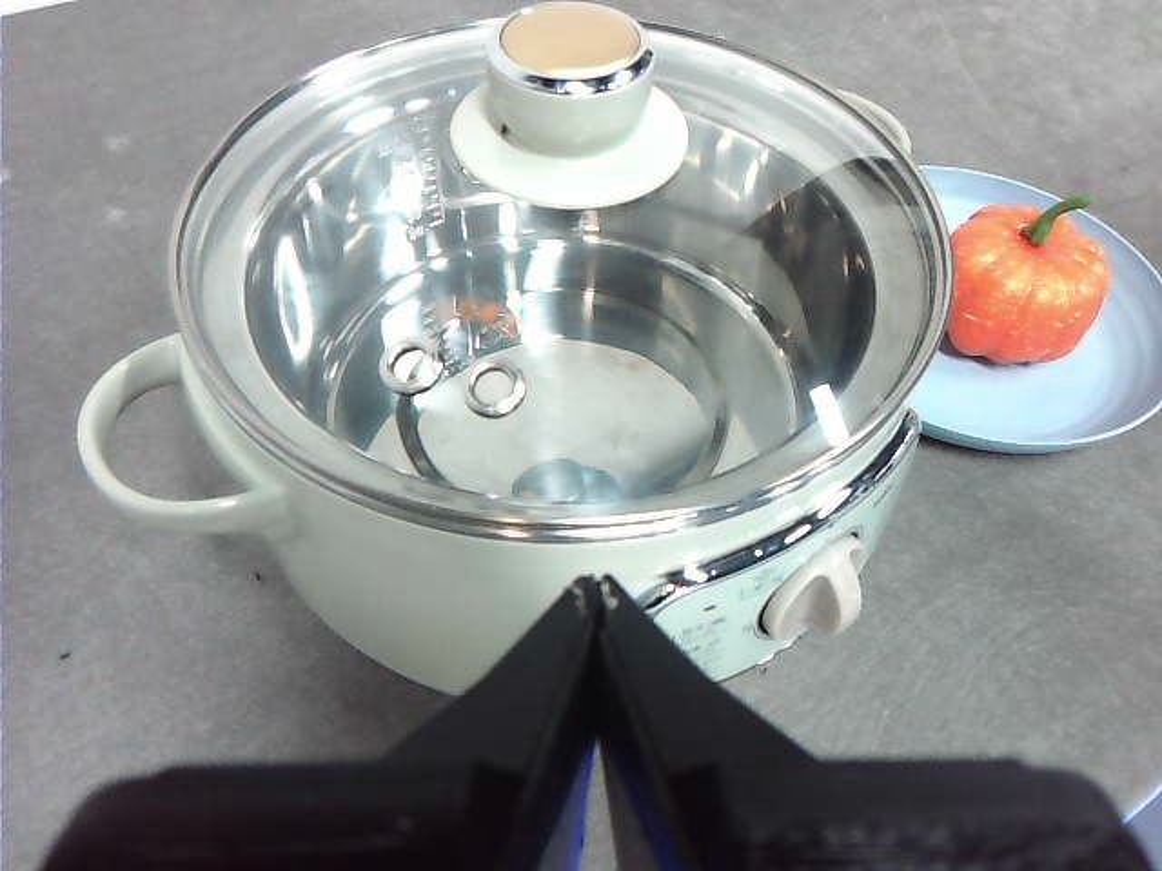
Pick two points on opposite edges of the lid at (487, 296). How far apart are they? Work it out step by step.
Real size ≈ 23.4 cm
Opposite edges: (199, 368), (927, 188)
Size in pixels = sqrt((927 - 199)^2 + (368 - 188)^2) = 750 px
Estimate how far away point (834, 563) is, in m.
0.230
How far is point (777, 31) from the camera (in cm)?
61.5
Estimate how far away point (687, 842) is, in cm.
6.6
